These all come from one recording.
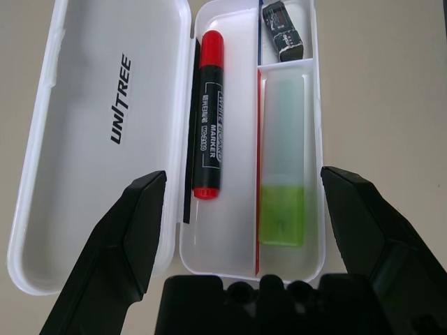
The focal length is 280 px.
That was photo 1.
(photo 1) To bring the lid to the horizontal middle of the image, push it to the right.
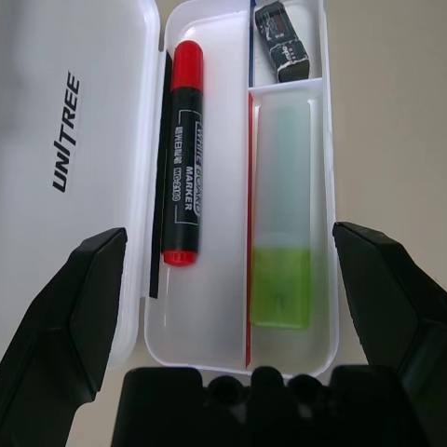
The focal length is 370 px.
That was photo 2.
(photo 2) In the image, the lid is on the left.
